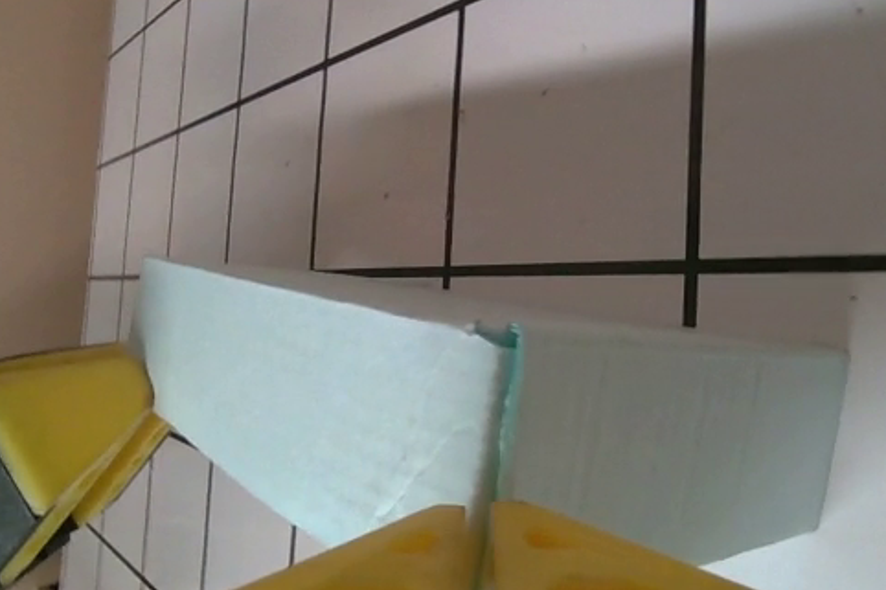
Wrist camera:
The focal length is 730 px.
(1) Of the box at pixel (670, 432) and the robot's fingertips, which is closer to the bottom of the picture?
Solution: The robot's fingertips are closer to the bottom edge than the box at pixel (670, 432).
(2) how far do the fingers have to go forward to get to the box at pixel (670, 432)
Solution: 0.022 meters forward.
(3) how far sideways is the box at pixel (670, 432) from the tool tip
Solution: Approximately 0.030 meters right.
